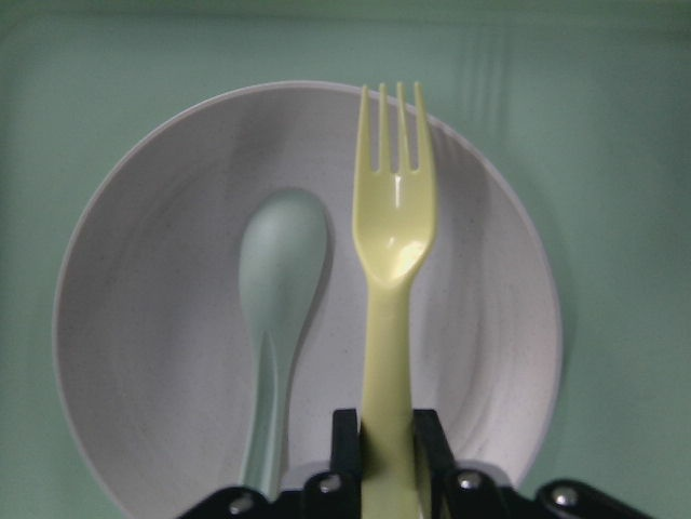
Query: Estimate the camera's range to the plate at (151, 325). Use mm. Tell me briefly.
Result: Estimated at 214 mm.
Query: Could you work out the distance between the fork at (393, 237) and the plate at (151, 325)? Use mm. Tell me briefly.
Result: My estimate is 117 mm.
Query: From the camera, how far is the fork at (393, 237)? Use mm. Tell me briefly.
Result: 163 mm or so.
